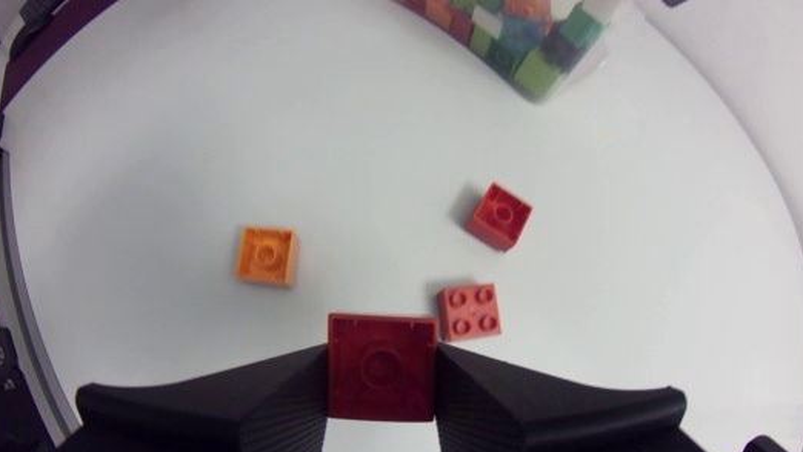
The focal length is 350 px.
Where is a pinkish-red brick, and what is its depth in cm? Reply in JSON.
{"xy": [469, 309], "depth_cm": 19.6}
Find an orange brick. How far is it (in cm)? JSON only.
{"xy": [266, 255], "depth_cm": 20.2}
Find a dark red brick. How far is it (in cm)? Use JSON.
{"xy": [380, 366], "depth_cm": 10.0}
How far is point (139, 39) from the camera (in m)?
0.274
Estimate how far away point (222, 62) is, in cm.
26.1
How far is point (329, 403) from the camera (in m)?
0.100
